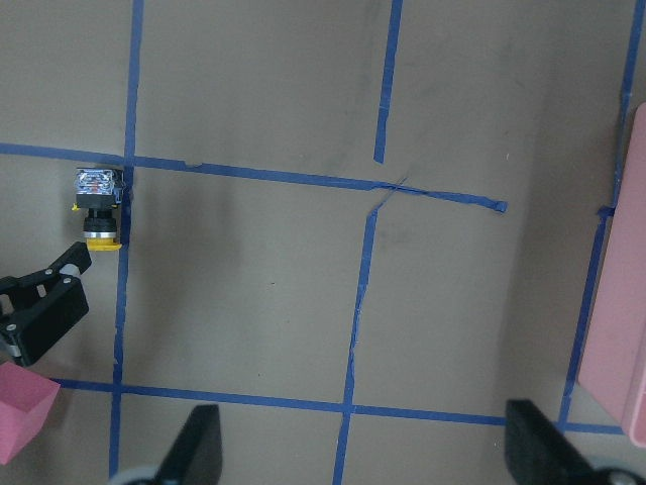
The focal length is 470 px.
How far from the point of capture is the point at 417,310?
1.588 feet

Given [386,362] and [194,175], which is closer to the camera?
[194,175]

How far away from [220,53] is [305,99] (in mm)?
90

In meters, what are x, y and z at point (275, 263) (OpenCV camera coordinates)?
(-0.050, 0.019, 0.474)

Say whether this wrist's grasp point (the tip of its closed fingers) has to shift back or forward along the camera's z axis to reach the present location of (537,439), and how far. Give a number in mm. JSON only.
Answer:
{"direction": "back", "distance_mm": 37}

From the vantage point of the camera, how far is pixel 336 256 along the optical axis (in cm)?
47.4

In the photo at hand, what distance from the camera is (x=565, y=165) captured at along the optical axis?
466 mm

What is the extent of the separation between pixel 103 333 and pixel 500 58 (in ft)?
1.58

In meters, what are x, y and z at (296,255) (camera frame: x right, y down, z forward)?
(-0.028, 0.011, 0.473)

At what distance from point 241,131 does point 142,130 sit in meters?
0.10

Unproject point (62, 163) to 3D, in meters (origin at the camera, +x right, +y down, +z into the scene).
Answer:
(-0.256, -0.079, 0.457)

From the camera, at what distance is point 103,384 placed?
0.49 metres

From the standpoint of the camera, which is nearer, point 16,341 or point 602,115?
point 16,341

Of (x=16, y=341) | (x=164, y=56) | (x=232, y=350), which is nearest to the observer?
(x=16, y=341)

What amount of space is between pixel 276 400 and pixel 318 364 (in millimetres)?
60

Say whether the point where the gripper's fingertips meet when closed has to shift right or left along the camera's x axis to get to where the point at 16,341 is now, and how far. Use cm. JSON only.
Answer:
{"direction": "left", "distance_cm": 19.5}

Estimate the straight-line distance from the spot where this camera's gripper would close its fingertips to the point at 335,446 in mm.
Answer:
379

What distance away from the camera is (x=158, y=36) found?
44.0 cm

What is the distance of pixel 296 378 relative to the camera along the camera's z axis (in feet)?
1.61

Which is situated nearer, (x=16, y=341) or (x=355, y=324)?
(x=16, y=341)

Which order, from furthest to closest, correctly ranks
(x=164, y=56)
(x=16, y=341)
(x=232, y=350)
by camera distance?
(x=232, y=350)
(x=164, y=56)
(x=16, y=341)

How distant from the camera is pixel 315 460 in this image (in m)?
0.51

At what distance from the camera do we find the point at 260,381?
0.49m

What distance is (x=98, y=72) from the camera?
1.457 feet

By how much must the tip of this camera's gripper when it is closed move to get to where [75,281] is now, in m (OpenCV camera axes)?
(-0.186, -0.032, 0.165)

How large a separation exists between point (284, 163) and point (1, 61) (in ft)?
0.93

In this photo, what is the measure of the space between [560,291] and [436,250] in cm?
13.8
